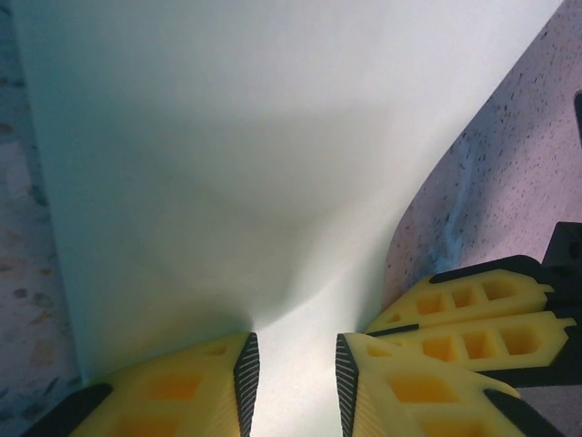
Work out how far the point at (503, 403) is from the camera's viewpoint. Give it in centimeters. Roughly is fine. Around 6 cm.
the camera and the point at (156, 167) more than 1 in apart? Yes.
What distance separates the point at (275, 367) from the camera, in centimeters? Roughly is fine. Around 10 cm.
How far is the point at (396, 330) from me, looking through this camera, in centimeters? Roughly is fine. Around 13 cm.
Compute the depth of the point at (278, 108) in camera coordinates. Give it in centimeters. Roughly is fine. Around 8 cm.
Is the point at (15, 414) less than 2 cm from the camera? No.
